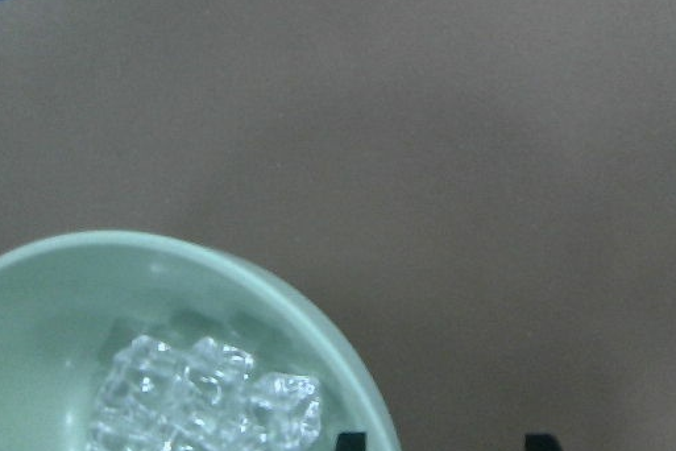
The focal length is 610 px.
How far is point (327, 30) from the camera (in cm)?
18.9
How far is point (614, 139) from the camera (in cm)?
17.1
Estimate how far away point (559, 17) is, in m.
0.176
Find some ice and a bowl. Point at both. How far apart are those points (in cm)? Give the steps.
Ice: pixel (195, 402), depth ≈ 17.4 cm
Bowl: pixel (59, 303), depth ≈ 15.8 cm
Offset across the image ≈ 4.4 cm
Depth offset = 17.4 − 15.8 = 1.6 cm
Distance = √(offset across the image² + depth offset²) = √(4.4² + 1.6²) = 4.7 cm
